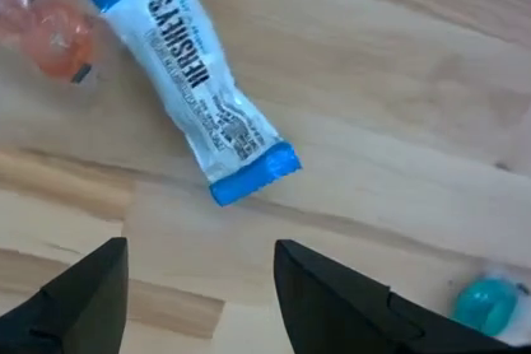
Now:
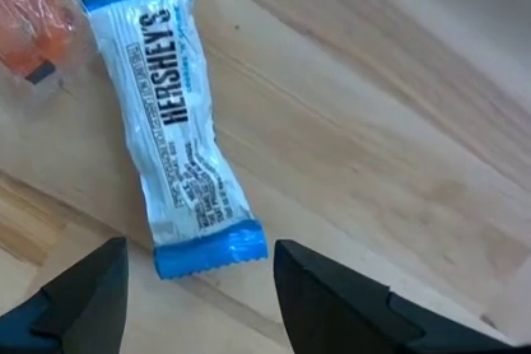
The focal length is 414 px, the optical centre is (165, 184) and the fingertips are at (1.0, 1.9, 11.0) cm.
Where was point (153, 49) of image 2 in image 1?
[166, 28]
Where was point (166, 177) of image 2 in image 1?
[206, 131]
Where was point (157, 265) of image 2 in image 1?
[215, 197]
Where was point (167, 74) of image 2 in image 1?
[183, 45]
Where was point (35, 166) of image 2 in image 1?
[98, 146]
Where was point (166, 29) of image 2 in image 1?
[172, 9]
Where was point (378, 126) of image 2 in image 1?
[376, 30]
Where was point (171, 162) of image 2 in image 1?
[206, 116]
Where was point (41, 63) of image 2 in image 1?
[79, 65]
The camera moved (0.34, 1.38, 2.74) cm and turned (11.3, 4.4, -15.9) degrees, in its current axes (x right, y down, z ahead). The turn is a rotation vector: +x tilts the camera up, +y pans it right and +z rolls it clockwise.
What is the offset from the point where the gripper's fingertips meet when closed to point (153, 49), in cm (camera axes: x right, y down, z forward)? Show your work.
Match in image 1: (166, 28)
Lens distortion: small
Without the rotation = (166, 28) rotated by (-11.3, -4.4, 15.9) degrees = (165, 117)
Shift in y = 117 - 49 = 68 px
Pixels from centre = 117 - 184 = -67 px
Depth = (focal length * move down - pixels from centre * move ahead) / shift = (414 * 1.38 - (-67) * 2.74) / 68 = (571.32 - (-183.58)) / 68 = 754.9 / 68 = 11.1 cm
Right of the camera = (x - centre x) * depth / focal length = (153 - 165) * 11.1 / 414 = -0.3 cm
Down from the camera = (y - centre y) * depth / focal length = (49 - 184) * 11.1 / 414 = -3.6 cm
Offset = (right, down, depth) - fingertips = (-0.3, -3.6, 11.1) - (1.0, 1.9, 11.0) = (-1.3, -5.5, 0.1) cm
If I closed now, would that point be between the fingertips? no
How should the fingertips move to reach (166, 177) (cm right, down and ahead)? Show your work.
Match in image 1: (206, 131)
Lens distortion: small
Without the rotation = (206, 131) rotated by (-11.3, -4.4, 15.9) degrees = (176, 221)
Shift in y = 221 - 177 = 44 px
Pixels from centre = 221 - 184 = 37 px
Depth = (focal length * move down - pixels from centre * move ahead) / shift = (414 * 1.38 - 37 * 2.74) / 44 = (571.32 - 101.38) / 44 = 469.94 / 44 = 10.7 cm
Right of the camera = (x - centre x) * depth / focal length = (166 - 165) * 10.7 / 414 = 0.0 cm
Down from the camera = (y - centre y) * depth / focal length = (177 - 184) * 10.7 / 414 = -0.2 cm
Offset = (right, down, depth) - fingertips = (0.0, -0.2, 10.7) - (1.0, 1.9, 11.0) = (-1.0, -2.1, -0.3) cm
If I closed now, would that point be between the fingertips? no
